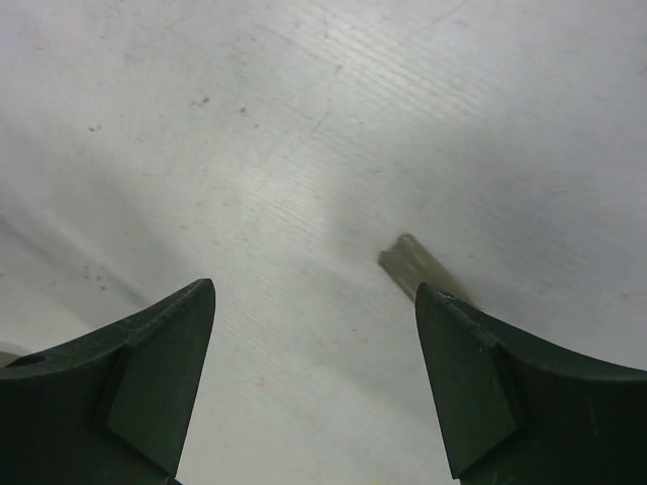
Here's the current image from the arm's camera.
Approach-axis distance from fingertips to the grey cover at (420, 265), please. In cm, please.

Approx. 4.3 cm.

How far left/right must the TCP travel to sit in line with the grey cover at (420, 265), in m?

Right 0.055 m.

